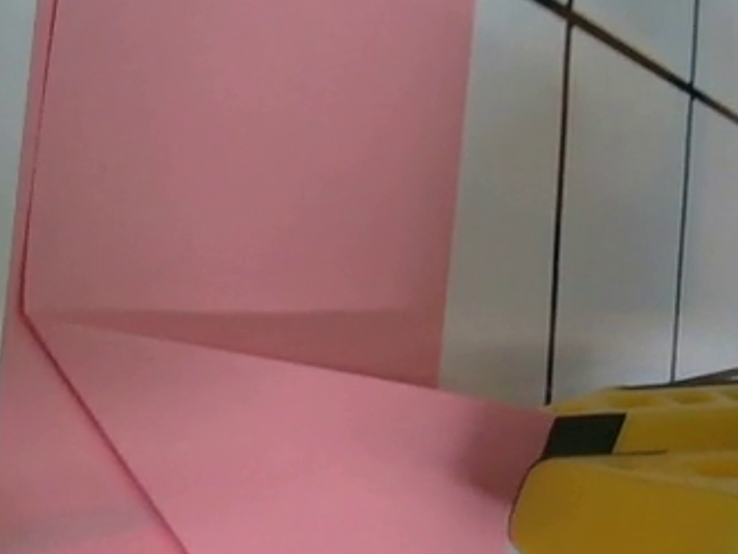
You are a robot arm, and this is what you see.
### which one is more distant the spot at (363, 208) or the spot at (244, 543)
spot at (363, 208)

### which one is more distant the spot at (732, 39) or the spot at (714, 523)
spot at (732, 39)

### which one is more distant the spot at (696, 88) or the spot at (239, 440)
spot at (696, 88)

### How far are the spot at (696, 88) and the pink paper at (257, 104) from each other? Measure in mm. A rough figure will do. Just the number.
220

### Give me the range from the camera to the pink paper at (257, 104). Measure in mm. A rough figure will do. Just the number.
139

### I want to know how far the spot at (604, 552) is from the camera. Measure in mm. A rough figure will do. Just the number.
132

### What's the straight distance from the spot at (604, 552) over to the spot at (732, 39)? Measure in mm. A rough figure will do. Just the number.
269

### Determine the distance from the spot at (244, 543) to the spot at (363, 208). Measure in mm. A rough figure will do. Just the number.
62

